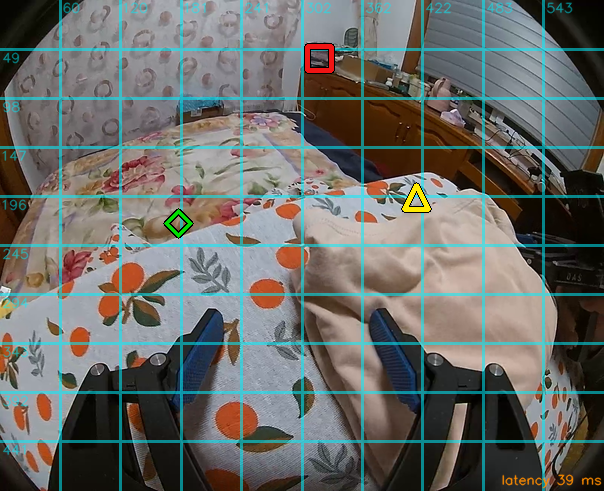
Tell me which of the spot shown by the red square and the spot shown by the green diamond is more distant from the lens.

the spot shown by the red square

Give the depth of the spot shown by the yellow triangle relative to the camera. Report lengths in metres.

around 0.225 metres

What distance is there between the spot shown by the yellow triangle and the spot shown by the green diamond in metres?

around 0.495 metres

